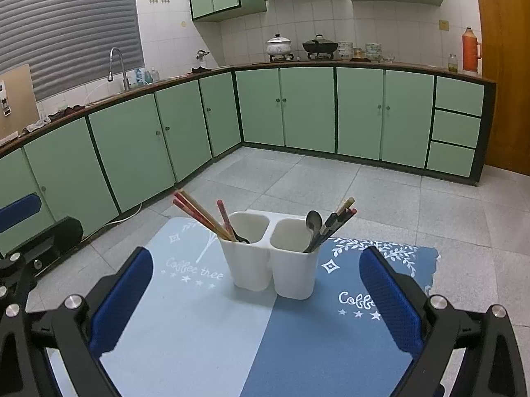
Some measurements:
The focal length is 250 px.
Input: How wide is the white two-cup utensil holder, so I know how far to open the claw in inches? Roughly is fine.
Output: 6 inches or so.
